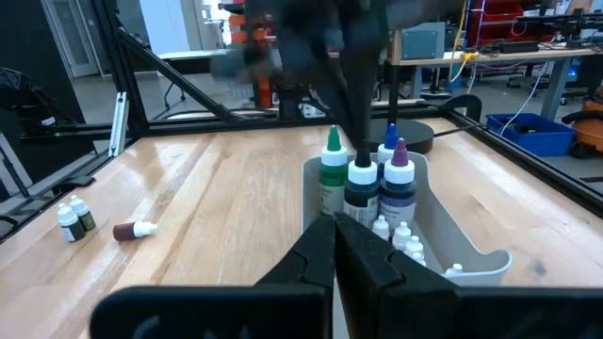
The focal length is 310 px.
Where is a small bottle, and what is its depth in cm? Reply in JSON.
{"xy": [78, 205], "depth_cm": 37.6}
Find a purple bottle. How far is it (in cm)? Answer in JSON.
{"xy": [399, 186], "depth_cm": 28.4}
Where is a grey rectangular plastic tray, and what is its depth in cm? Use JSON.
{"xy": [448, 248], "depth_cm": 27.6}
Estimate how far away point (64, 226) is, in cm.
36.0
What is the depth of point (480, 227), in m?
0.347
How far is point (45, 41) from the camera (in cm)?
229.5
